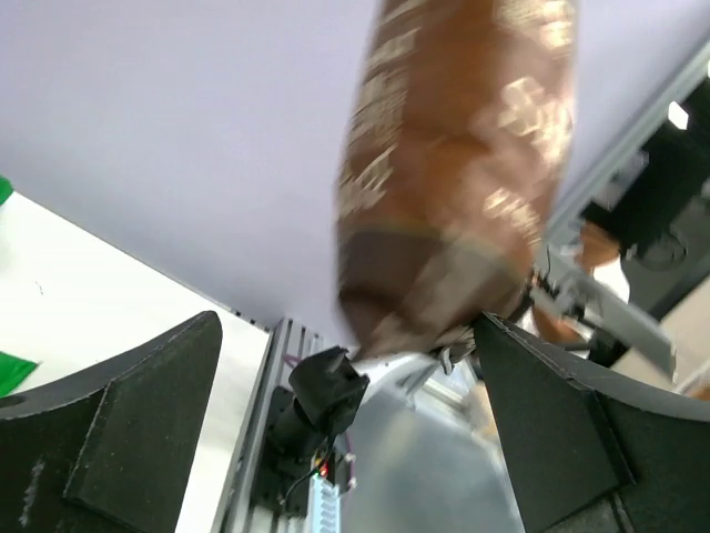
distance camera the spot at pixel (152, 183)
About 74.1 centimeters
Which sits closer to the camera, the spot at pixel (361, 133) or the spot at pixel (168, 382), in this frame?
The spot at pixel (168, 382)
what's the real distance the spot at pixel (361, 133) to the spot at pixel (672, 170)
About 87.8 centimeters
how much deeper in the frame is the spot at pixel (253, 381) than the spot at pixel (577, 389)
About 55.1 centimeters
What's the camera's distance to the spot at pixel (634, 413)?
About 7.1 centimeters
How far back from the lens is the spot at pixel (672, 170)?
About 79.4 centimeters
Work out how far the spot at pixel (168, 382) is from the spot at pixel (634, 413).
About 10.0 centimeters
